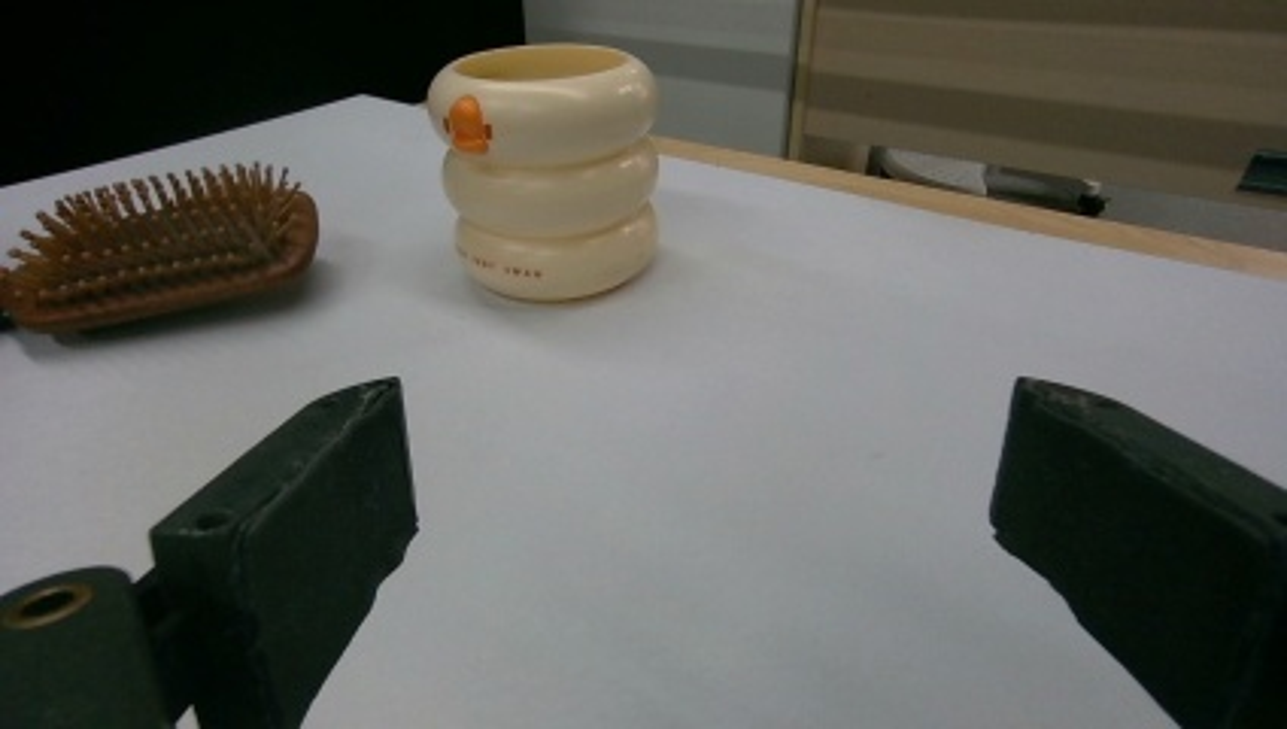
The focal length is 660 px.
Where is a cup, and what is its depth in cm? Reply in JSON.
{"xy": [541, 107], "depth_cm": 25.8}
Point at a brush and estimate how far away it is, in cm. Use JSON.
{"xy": [150, 247], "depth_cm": 30.8}
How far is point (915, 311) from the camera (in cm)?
30.0
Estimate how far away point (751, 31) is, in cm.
139.7
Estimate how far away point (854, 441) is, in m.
0.231
